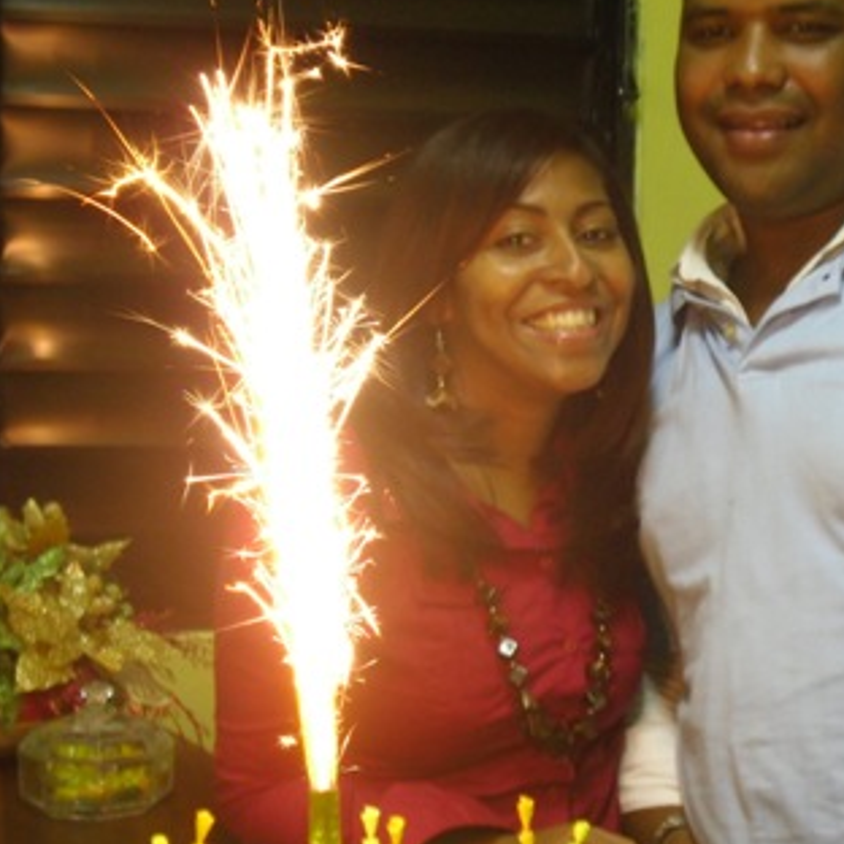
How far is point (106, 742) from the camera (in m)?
1.900
